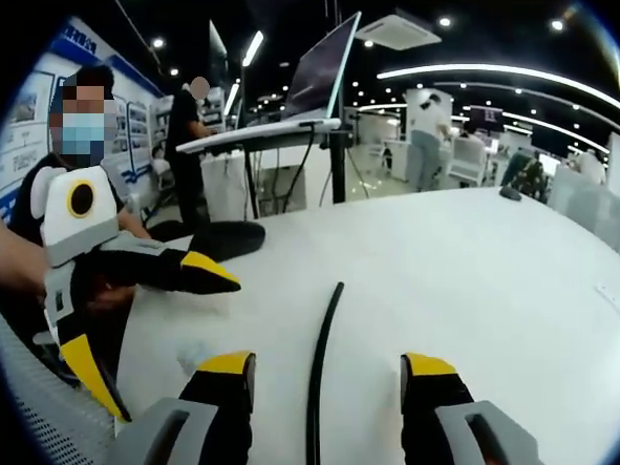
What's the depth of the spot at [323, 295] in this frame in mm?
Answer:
About 192 mm.
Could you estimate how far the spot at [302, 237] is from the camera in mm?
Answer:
About 295 mm.
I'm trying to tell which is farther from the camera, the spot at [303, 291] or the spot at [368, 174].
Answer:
The spot at [368, 174].
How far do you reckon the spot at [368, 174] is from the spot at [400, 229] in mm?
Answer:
About 4210 mm.
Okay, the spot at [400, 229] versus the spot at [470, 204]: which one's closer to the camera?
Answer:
The spot at [400, 229].
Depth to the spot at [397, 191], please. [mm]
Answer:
About 3253 mm.
